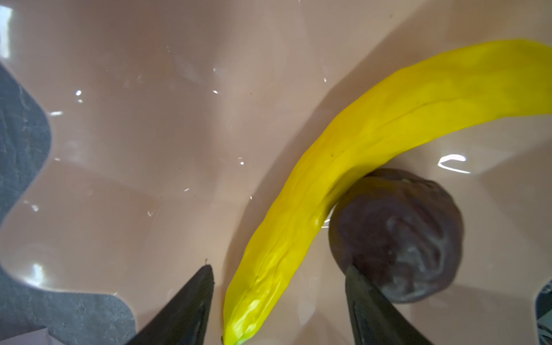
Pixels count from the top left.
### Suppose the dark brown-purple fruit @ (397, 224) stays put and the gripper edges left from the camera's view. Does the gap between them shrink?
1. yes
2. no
2

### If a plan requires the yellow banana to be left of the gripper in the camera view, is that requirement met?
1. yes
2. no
2

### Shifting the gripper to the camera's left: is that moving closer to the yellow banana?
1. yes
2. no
2

